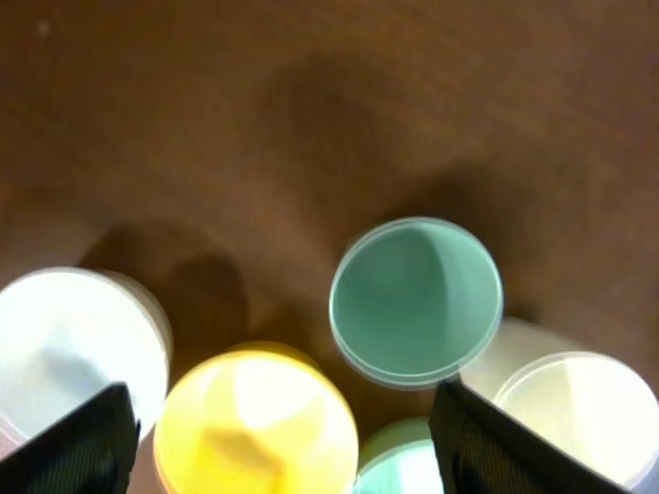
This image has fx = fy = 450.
Which is closer: point 396,340, point 276,368?
Answer: Point 396,340
What's the z-distance of point 345,153 from the camera in centimeters?
Answer: Approx. 28.6 centimetres
Estimate the camera's range to point 11,195. Report lengths in centimeters.
Answer: Approx. 28.4 centimetres
Give me the depth of point 260,468. Report lengths in centimeters.
Answer: Approx. 30.7 centimetres
